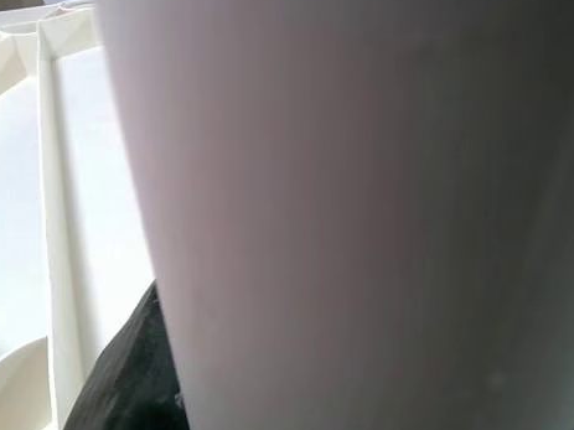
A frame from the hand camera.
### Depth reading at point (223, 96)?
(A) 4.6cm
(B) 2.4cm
A

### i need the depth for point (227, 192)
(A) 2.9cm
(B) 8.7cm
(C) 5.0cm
C

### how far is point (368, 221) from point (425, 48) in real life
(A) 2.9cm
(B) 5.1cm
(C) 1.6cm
C

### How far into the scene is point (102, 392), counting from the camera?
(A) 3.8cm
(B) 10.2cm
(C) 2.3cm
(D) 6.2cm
D

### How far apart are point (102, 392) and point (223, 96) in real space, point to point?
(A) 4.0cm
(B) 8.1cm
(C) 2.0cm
A

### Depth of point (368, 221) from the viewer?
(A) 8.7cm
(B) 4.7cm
B

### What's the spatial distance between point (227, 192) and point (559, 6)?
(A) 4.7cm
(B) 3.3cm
B

